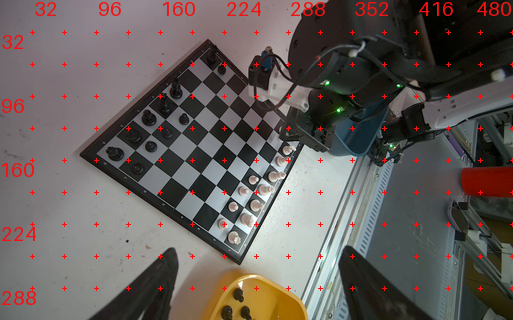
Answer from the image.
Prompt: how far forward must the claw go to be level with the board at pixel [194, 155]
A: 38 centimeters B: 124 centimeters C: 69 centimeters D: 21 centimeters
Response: D

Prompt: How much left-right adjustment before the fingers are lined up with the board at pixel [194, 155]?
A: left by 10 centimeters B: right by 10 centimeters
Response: A

